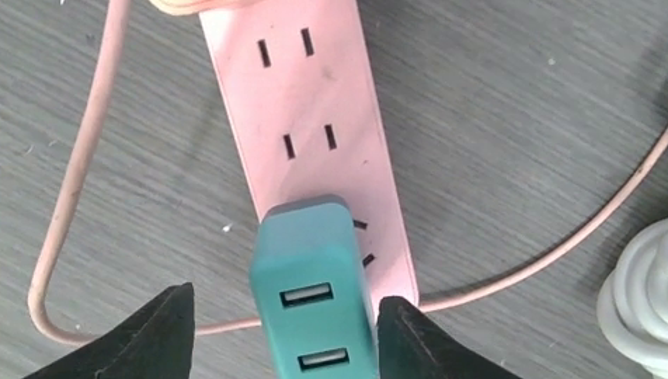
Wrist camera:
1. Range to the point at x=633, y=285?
20.0 centimetres.
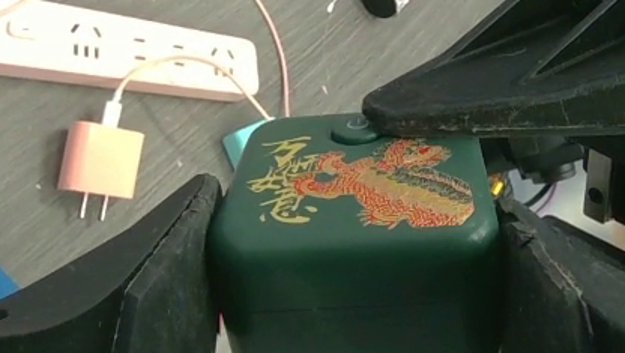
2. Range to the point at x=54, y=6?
41.0 centimetres.
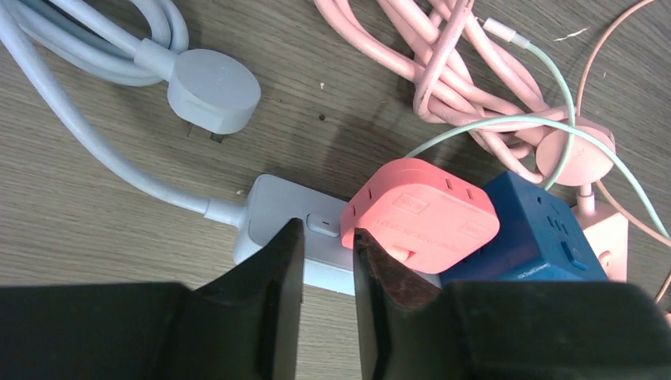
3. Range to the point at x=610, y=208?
24.2 centimetres.
